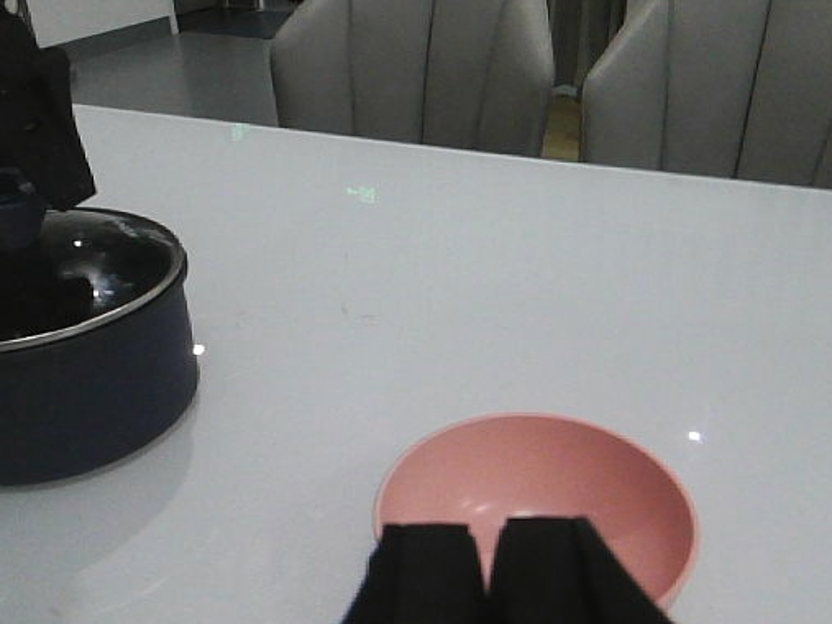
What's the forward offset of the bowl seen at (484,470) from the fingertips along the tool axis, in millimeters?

The approach-axis offset between the TCP and the bowl seen at (484,470) is 254 millimeters.

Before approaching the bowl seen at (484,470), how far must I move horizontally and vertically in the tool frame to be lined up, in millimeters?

The sideways and vertical offset from the gripper's axis to the bowl seen at (484,470) is 3 millimeters right and 119 millimeters down.

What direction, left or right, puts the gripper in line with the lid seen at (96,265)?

In this image, the lid seen at (96,265) sits on the gripper's left.

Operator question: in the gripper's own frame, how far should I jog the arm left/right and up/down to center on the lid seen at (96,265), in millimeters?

In the gripper frame, pointing the fingers straight at the lid seen at (96,265) calls for a shift of 209 millimeters left and 37 millimeters down.

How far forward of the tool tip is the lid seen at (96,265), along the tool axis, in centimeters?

The axial distance from the jaws to the lid seen at (96,265) is 33.7 centimeters.

